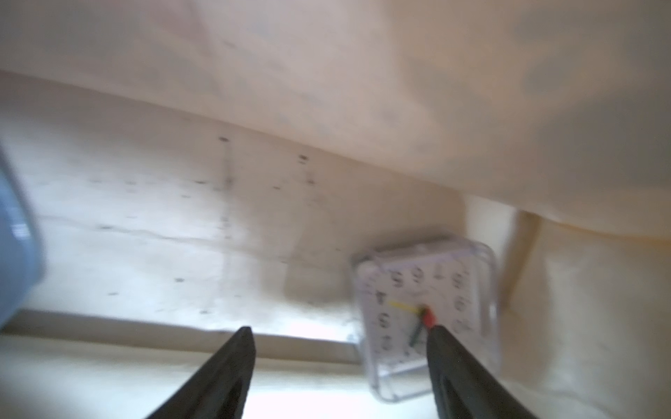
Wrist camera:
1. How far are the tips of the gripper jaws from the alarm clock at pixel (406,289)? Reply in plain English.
I'd put it at 0.043 m.
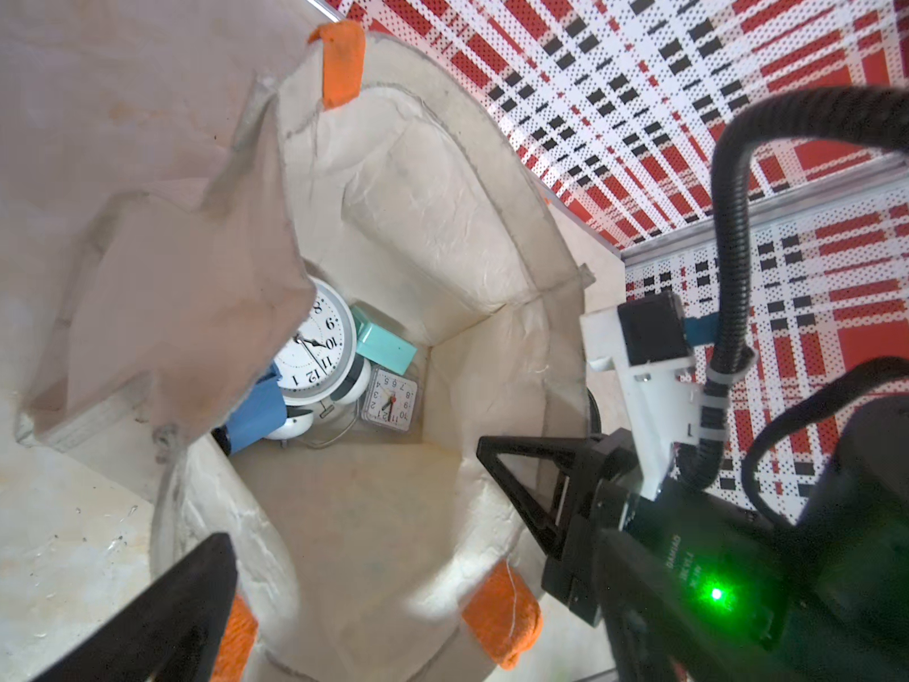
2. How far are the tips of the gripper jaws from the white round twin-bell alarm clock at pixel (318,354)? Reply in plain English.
I'd put it at 0.252 m.
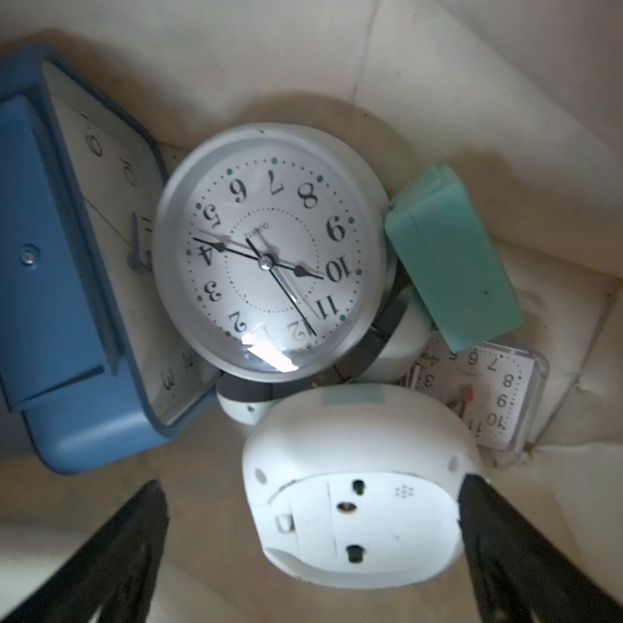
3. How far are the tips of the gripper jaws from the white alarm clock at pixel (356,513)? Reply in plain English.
I'd put it at 0.044 m.
